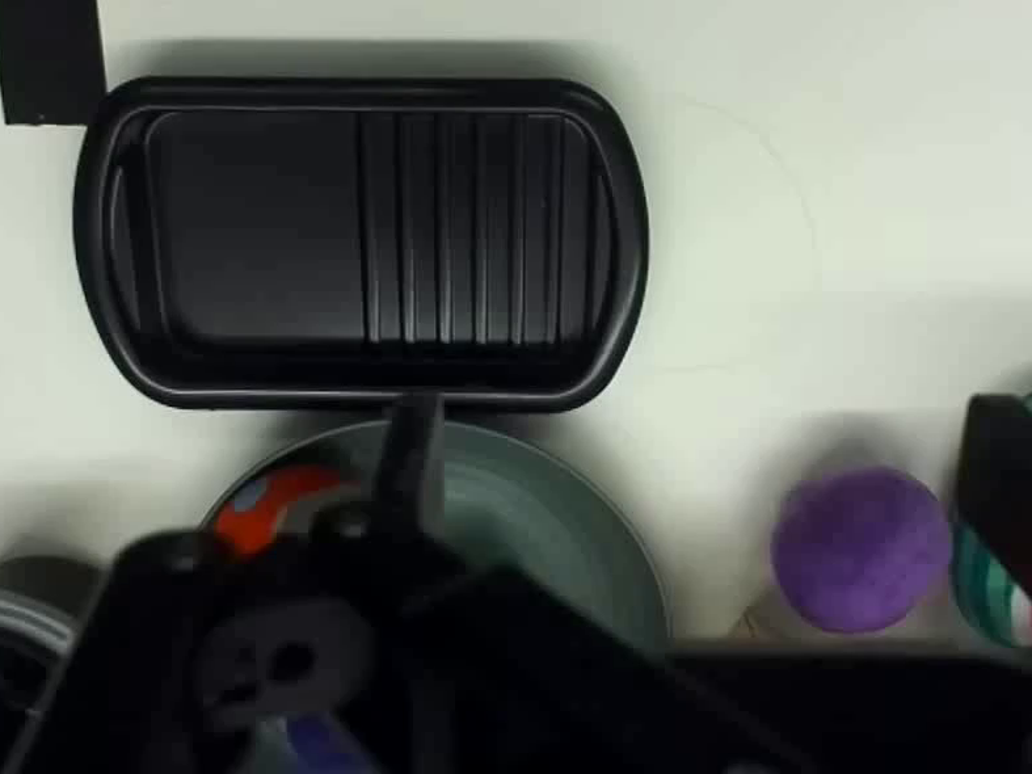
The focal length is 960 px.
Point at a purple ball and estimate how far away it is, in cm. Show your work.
Location: (859, 547)
Endpoints: (770, 559), (948, 542)
Size in pixels = √((948 − 770)² + (559 − 542)²) = 179 px
Actual size ≈ 7.9 cm
Depth = focal length × actual size / size in pixels = 960 × 7.9 / 179 = 42.4 cm
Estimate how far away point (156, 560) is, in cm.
10.6
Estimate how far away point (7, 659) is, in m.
0.513
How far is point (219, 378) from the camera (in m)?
0.464
